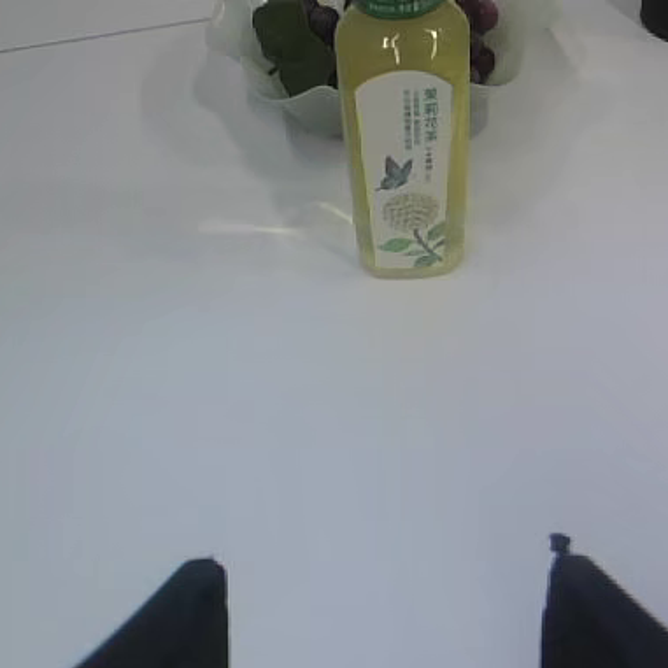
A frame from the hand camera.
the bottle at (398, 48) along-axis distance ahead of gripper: 304 millimeters
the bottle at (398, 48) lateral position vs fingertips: 9 millimeters right
